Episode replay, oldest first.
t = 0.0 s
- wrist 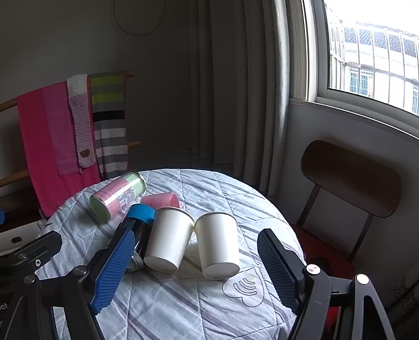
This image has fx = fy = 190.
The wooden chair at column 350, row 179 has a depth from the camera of 0.580 metres.
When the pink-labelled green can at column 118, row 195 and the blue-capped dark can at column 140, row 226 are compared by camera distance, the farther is the pink-labelled green can.
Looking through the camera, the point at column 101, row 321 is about 0.166 metres away.
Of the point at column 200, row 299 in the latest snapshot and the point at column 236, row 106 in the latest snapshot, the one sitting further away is the point at column 236, row 106 in the latest snapshot.
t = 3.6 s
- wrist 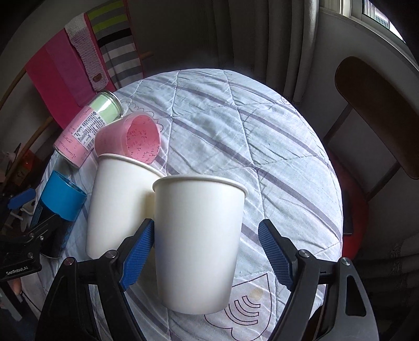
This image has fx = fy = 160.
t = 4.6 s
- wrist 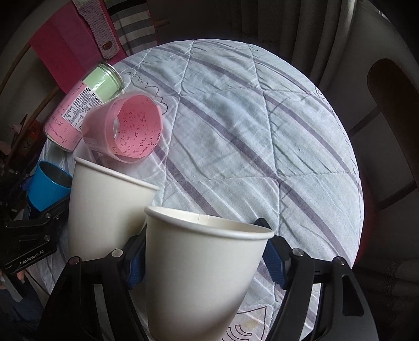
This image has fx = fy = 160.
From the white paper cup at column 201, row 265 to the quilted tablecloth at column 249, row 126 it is 0.128 metres.
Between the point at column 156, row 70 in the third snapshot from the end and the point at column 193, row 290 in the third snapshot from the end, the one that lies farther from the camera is the point at column 156, row 70 in the third snapshot from the end.
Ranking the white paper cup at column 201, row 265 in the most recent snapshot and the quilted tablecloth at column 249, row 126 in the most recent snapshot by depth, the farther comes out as the quilted tablecloth.
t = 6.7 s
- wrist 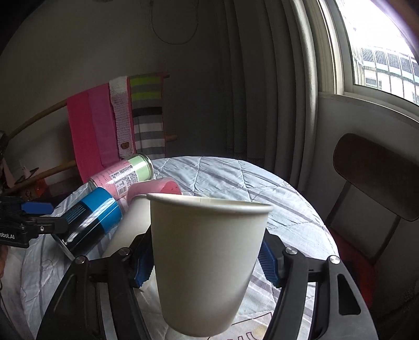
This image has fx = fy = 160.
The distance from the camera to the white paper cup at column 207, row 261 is 0.063 metres.
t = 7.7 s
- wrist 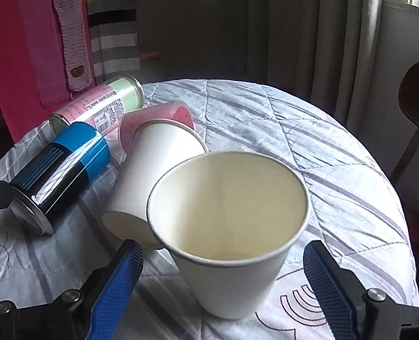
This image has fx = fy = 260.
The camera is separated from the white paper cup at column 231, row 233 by 0.163 metres.
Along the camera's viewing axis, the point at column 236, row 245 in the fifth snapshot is 0.167 metres out.
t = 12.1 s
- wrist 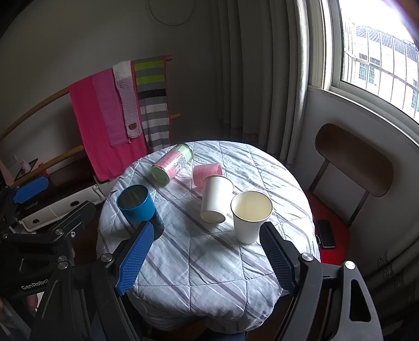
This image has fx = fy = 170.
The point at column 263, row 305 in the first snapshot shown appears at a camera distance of 0.207 metres.
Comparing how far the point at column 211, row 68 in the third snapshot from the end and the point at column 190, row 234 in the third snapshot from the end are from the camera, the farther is the point at column 211, row 68 in the third snapshot from the end.
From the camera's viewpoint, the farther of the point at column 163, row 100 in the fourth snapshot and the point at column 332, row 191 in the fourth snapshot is the point at column 163, row 100 in the fourth snapshot.
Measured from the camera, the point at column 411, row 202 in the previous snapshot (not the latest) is 0.604 metres away.
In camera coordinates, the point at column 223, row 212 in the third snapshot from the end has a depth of 0.063 metres.
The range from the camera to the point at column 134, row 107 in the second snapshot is 0.256 metres.
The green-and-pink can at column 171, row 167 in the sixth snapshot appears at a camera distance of 0.438 metres.
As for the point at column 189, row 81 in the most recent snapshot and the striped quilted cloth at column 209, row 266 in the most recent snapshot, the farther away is the point at column 189, row 81 in the most recent snapshot.
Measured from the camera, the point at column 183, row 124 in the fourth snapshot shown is 1.313 metres away.
